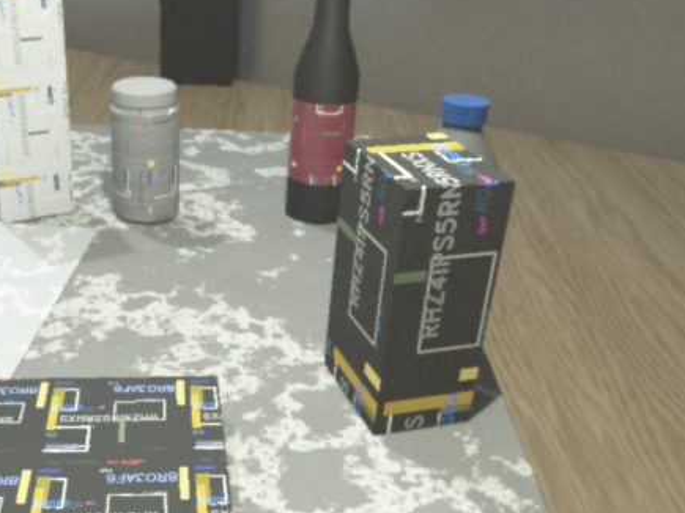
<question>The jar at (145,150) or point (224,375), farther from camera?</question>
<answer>The jar at (145,150).</answer>
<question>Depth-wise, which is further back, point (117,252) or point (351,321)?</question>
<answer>Point (117,252).</answer>
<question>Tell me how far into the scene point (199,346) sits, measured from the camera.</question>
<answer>Roughly 61.1 centimetres.</answer>
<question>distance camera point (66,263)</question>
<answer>Roughly 70.7 centimetres.</answer>
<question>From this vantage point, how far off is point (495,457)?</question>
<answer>Roughly 53.1 centimetres.</answer>
